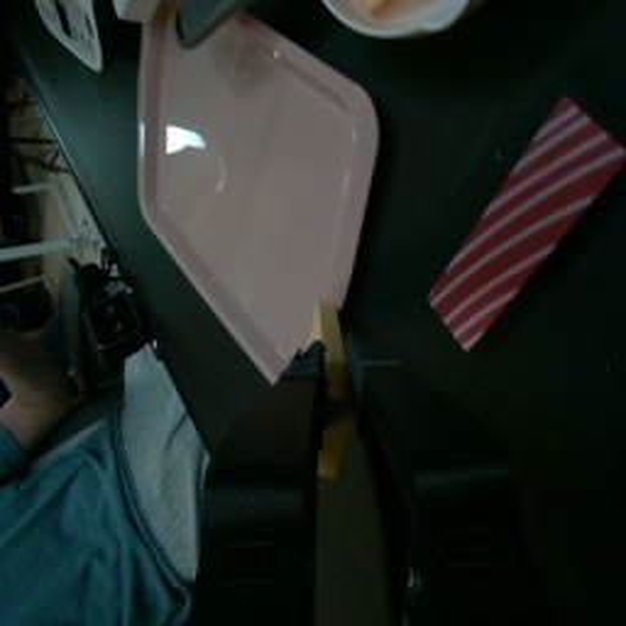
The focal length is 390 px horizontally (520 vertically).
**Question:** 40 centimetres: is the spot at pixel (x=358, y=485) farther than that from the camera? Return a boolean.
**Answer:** false

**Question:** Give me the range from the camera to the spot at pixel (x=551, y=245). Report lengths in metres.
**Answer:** 0.130 metres

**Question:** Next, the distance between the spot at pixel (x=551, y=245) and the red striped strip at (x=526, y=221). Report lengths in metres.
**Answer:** 0.010 metres

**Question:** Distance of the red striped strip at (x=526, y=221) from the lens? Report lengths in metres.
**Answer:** 0.134 metres

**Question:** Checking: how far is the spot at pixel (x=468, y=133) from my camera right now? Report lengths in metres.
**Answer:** 0.152 metres

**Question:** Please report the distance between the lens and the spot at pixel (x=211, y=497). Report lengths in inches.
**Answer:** 2.8 inches

